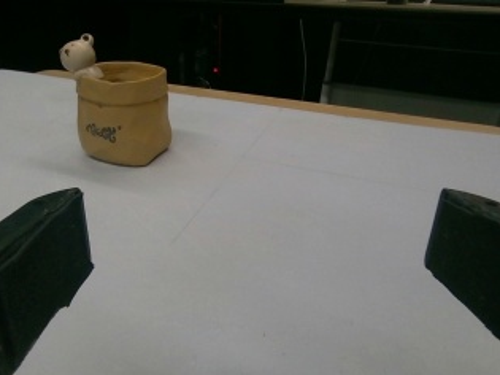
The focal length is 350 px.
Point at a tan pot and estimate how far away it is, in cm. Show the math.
Pixel: (124, 123)
Edges: (77, 115), (166, 112)
Size in the image = sqrt((166 - 77)^2 + (115 - 112)^2) = 89 px
True size: about 7.8 cm
Distance from the camera = focal length * true size / size in the image = 350 * 7.8 / 89 = 30.7 cm
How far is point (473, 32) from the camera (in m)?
1.389
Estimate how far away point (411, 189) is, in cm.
28.5
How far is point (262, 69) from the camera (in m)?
1.750
